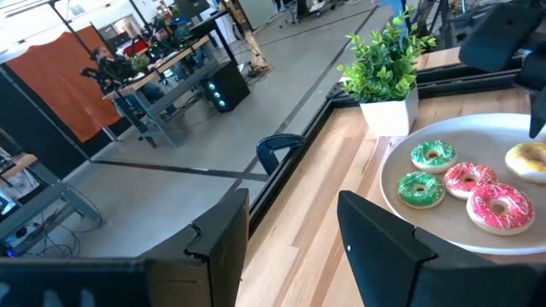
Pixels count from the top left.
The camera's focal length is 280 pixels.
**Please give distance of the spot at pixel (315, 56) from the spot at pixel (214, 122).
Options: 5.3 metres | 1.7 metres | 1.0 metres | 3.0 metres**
1.7 metres

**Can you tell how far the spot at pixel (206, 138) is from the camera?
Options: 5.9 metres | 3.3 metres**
3.3 metres

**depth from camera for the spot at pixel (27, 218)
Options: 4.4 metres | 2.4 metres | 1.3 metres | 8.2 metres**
2.4 metres

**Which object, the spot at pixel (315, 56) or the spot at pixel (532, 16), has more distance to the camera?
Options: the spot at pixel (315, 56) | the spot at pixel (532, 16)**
the spot at pixel (315, 56)

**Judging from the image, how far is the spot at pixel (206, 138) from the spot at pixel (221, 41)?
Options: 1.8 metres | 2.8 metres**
1.8 metres

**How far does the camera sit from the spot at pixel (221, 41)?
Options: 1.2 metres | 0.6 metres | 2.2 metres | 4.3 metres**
4.3 metres

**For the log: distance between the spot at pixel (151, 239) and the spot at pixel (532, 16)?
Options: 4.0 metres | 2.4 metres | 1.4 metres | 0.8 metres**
2.4 metres

